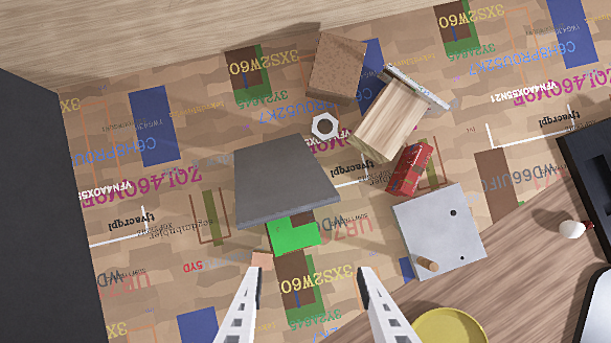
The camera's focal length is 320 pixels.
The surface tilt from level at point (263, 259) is 0°.
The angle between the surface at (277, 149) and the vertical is 29°.
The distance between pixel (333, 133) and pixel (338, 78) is 0.08 m.
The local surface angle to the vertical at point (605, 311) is 90°.
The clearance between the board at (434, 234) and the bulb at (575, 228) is 0.12 m.
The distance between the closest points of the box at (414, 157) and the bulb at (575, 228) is 0.25 m.
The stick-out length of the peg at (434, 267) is 0.04 m.
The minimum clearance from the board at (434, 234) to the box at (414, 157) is 0.01 m.
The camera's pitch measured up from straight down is 6°.
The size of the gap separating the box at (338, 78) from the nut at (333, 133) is 0.02 m.
